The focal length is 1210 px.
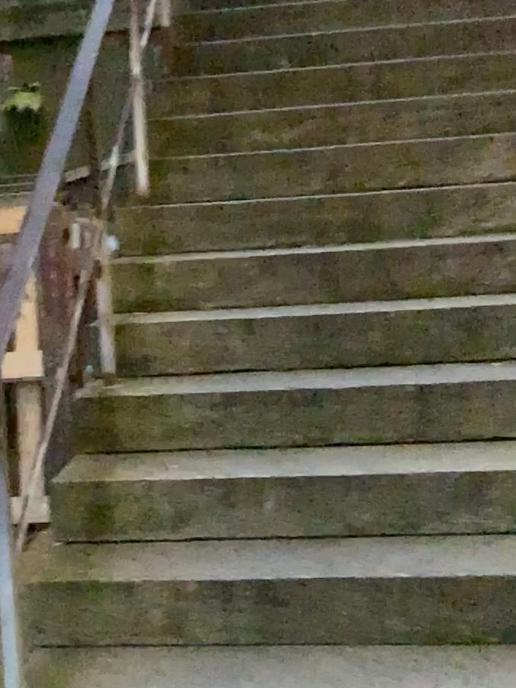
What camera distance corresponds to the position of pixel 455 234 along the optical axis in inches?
156

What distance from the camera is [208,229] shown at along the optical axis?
4.28 m

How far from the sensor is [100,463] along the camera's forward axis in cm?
323

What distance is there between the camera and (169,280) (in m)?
4.02

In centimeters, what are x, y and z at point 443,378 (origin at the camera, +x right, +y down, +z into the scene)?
(51, 10, 340)

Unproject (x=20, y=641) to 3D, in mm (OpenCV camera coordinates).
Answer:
(-542, 680, 2700)

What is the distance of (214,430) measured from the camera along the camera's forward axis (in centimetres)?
330

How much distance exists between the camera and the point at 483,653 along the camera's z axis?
259 centimetres

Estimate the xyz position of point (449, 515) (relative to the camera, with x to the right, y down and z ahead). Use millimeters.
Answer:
(458, 413, 2941)

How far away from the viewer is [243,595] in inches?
110

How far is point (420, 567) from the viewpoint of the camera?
9.17 feet

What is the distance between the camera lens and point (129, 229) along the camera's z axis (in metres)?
4.34
